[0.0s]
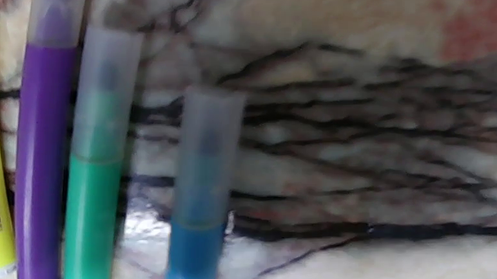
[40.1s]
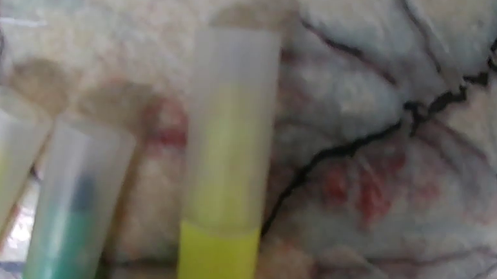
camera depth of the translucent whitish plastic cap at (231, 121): 7.5 cm.
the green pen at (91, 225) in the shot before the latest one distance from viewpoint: 11.9 cm.
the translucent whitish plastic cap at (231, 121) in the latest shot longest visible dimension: 3.6 cm.
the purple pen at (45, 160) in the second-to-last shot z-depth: 11.8 cm.
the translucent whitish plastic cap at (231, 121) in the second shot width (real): 1.5 cm.
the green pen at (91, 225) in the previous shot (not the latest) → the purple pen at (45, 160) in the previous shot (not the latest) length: 2.3 cm.
